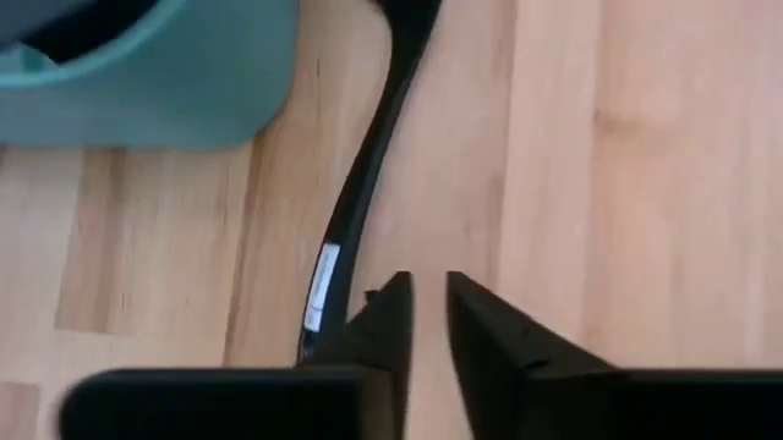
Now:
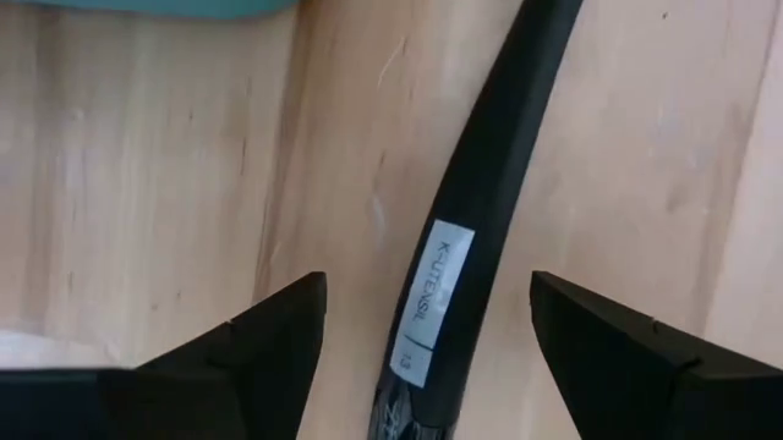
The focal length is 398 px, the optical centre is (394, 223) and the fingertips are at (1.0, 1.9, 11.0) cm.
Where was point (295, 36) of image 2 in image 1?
[252, 155]
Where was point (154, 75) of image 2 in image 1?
[174, 181]
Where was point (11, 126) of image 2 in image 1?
[93, 213]
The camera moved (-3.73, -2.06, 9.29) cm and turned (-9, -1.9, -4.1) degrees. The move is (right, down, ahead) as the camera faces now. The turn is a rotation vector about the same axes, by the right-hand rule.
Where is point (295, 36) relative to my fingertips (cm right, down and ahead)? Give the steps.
In image 1: (252, 155)
Lens distortion: small
Corrected for the turn = (252, 155) rotated by (9, 1.9, 4.1) degrees = (269, 80)
Shift in y = 80 - 36 = 44 px
Pixels from centre = 80 - 223 = -143 px
Depth = (focal length * move down - pixels from centre * move ahead) / shift = (398 * (-2.06) - (-143) * 9.29) / 44 = (-819.88 - (-1328.47)) / 44 = 508.59 / 44 = 11.6 cm
Right of the camera = (x - centre x) * depth / focal length = (295 - 394) * 11.6 / 398 = -2.9 cm
Down from the camera = (y - centre y) * depth / focal length = (36 - 223) * 11.6 / 398 = -5.5 cm
From the fingertips = (right, down, depth) - fingertips = (-2.9, -5.5, 11.6) - (1.0, 1.9, 11.0) = (-3.9, -7.4, 0.6) cm
Is that point where the fingertips would close? no
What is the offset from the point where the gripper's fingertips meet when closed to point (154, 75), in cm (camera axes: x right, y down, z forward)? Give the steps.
In image 1: (174, 181)
Lens distortion: small
Corrected for the turn = (174, 181) rotated by (9, 1.9, 4.1) degrees = (190, 102)
Shift in x = 190 - 154 = 36 px
Pixels from centre = 190 - 394 = -204 px
Depth = (focal length * move right - pixels from centre * move ahead) / shift = (398 * (-3.73) - (-204) * 9.29) / 36 = (-1484.54 - (-1895.16)) / 36 = 410.62 / 36 = 11.4 cm
Right of the camera = (x - centre x) * depth / focal length = (154 - 394) * 11.4 / 398 = -6.9 cm
Down from the camera = (y - centre y) * depth / focal length = (75 - 223) * 11.4 / 398 = -4.2 cm
From the fingertips = (right, down, depth) - fingertips = (-6.9, -4.2, 11.4) - (1.0, 1.9, 11.0) = (-7.9, -6.1, 0.4) cm
Is that point where the fingertips would close? no
